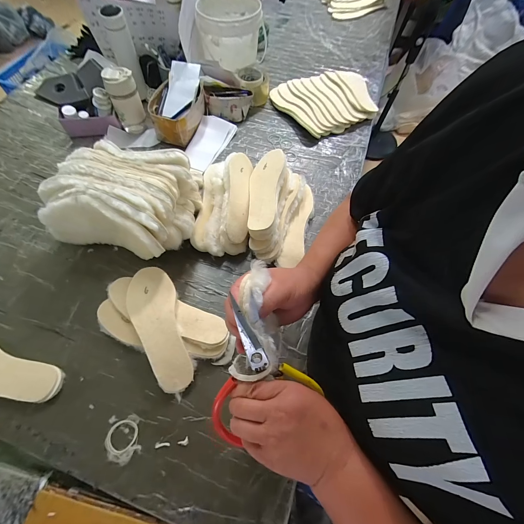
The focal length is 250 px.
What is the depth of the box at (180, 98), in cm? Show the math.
Opposite edges: (198, 64), (162, 142)
True size: about 27.4 cm
Size in pixels = sqrt((198 - 162)^2 + (142 - 64)^2) = 86 px
Depth = focal length * true size / size in pixels = 250 * 27.4 / 86 = 79.7 cm
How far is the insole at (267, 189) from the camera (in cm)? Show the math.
Opposite edges: (278, 148), (256, 239)
True size: about 23.1 cm
Size in pixels = sqrt((278 - 256)^2 + (239 - 148)^2) = 94 px
Depth = focal length * true size / size in pixels = 250 * 23.1 / 94 = 61.4 cm
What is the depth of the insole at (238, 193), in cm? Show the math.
Opposite edges: (238, 152), (238, 244)
True size: about 22.7 cm
Size in pixels = 244 - 152 = 92 px
Depth = focal length * true size / size in pixels = 250 * 22.7 / 92 = 61.7 cm
